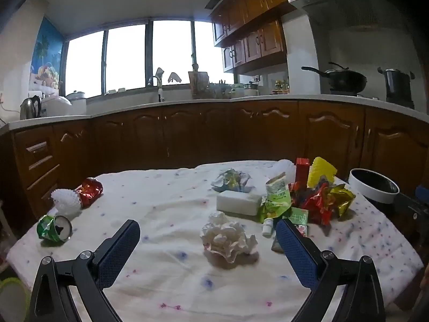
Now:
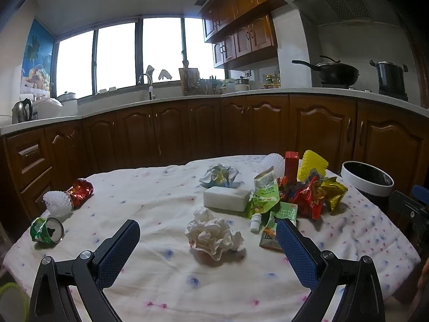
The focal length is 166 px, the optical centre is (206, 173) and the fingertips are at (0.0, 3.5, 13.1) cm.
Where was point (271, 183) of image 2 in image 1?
[282, 188]
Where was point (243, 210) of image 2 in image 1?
[255, 214]
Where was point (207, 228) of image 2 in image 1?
[223, 231]
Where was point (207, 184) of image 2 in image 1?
[219, 188]
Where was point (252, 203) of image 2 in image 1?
[264, 207]
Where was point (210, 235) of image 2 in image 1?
[226, 238]
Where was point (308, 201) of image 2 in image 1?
[318, 207]
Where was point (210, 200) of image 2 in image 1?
[222, 204]
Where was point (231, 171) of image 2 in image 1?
[243, 176]
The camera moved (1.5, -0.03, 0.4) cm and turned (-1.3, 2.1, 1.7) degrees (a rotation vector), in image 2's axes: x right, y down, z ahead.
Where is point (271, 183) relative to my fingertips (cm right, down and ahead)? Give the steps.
Same point in image 1: (282, 188)
Lens distortion: small
Without the rotation = (282, 188) rotated by (1.3, -2.1, -1.7) degrees = (275, 182)
Parallax in x = 275 - 271 = 4 px, too small to triangulate
Estimated depth ≈ 29.7 cm
Right of the camera ≈ 12.2 cm
Down from the camera ≈ 2.0 cm
Offset = (right, down, depth) - fingertips = (12.2, 2.0, 29.7) - (0.0, 3.5, 13.1) = (12.2, -1.5, 16.6) cm
Between the fingers? no
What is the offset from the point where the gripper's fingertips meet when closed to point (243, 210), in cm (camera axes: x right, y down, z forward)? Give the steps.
Same point in image 1: (255, 214)
Lens distortion: small
Without the rotation = (255, 214) rotated by (1.3, -2.1, -1.7) degrees = (249, 208)
Parallax in x = 249 - 243 = 6 px, too small to triangulate
Estimated depth ≈ 27.7 cm
Right of the camera ≈ 6.3 cm
Down from the camera ≈ 6.4 cm
Offset = (right, down, depth) - fingertips = (6.3, 6.4, 27.7) - (0.0, 3.5, 13.1) = (6.3, 2.9, 14.6) cm
Between the fingers? no
